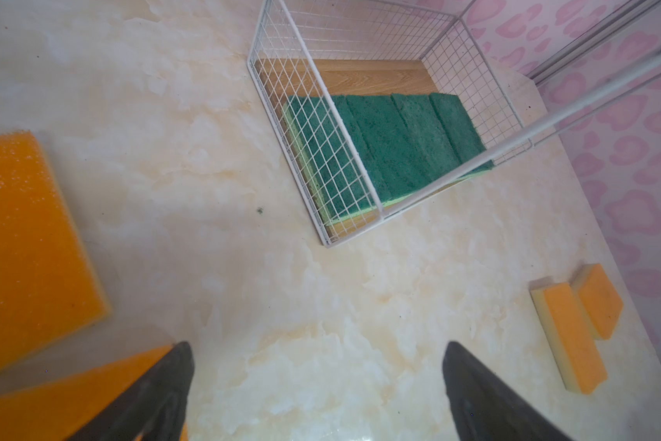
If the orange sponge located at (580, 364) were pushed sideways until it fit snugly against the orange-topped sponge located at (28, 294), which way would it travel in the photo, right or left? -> left
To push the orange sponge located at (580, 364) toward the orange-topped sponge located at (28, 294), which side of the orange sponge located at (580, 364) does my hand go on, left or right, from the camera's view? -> right
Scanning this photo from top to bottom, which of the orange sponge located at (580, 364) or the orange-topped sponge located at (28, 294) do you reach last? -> the orange sponge
